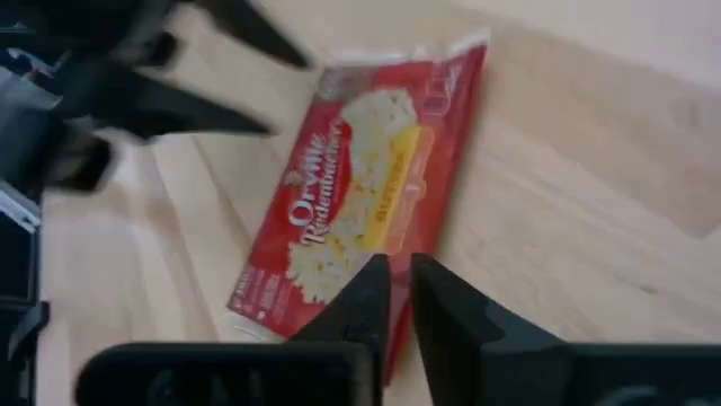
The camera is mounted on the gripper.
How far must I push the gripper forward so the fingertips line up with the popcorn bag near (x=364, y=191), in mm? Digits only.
77

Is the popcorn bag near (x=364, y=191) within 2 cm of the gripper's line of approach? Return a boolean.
True

